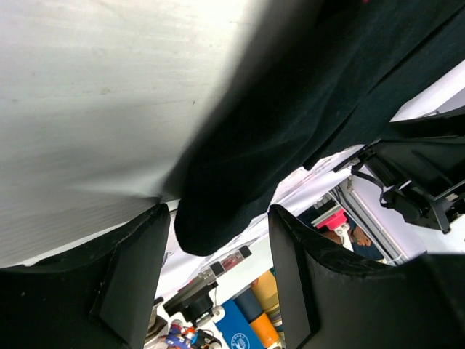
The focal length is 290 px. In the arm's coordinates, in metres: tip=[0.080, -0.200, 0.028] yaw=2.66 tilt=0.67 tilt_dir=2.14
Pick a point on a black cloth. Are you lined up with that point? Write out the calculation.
Black cloth: pixel (298, 96)
Spot straight below the gripper: (216, 209)
Offset right in the image ≈ 0.033 m
Offset up in the image ≈ 0.070 m
Image right, in the arm's axes = (cos(yaw), sin(yaw)) = (cos(2.66), sin(2.66)) = (-0.886, 0.463)
Image up, in the arm's axes = (-sin(yaw), cos(yaw)) = (-0.463, -0.886)
Move = offset right * image right + offset up * image up = 0.033 * (-0.886, 0.463) + 0.070 * (-0.463, -0.886) = (-0.062, -0.047) m
Target = tip + move = (0.080, -0.200) + (-0.062, -0.047) = (0.018, -0.247) m
Length of the move = sqrt((-0.062)^2 + (-0.047)^2) = 0.078 m
Lined up (within 0.02 m)? 0.078 >= 0.02, so no
